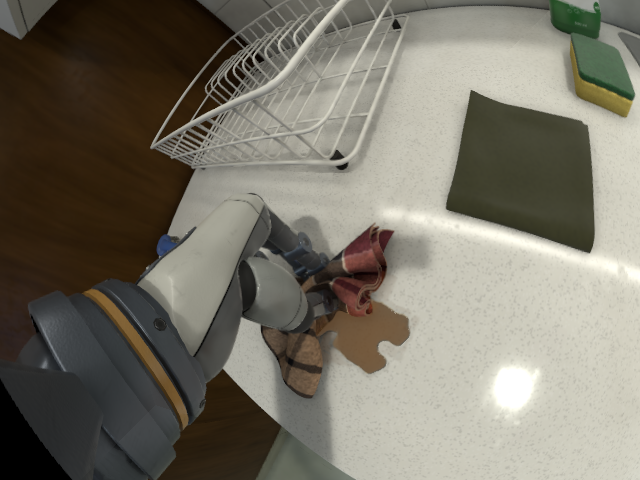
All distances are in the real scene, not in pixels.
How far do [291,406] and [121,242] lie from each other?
0.481 meters

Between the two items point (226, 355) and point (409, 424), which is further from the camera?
point (409, 424)

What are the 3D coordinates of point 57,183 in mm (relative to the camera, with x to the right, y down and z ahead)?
(-510, -110, 266)

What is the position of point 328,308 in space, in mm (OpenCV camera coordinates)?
(6, 46, 159)

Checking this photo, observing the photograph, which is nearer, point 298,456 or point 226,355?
point 226,355

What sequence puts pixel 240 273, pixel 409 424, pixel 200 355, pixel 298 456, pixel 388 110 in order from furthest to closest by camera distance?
pixel 298 456, pixel 388 110, pixel 409 424, pixel 240 273, pixel 200 355

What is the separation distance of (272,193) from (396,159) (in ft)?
0.504

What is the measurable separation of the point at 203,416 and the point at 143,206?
0.731 m

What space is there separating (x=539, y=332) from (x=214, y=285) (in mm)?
184

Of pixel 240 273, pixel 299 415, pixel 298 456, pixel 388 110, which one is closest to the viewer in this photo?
pixel 240 273

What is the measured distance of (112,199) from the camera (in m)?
0.372

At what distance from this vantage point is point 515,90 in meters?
0.152

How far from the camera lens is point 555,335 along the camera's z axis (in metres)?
0.096

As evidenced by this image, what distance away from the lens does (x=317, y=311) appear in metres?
0.148

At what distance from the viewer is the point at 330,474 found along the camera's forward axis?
86.1 cm

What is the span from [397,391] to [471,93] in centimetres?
25.1

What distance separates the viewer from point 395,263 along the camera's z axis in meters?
0.179

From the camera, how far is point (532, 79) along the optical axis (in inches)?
5.55

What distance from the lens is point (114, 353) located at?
0.039 meters

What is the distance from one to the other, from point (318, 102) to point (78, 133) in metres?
0.472

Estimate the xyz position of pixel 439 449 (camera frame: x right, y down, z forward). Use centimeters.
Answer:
(8.3, 14.5, 11.0)

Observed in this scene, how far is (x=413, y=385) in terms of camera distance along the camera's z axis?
14.0cm

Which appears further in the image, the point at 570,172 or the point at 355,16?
the point at 355,16
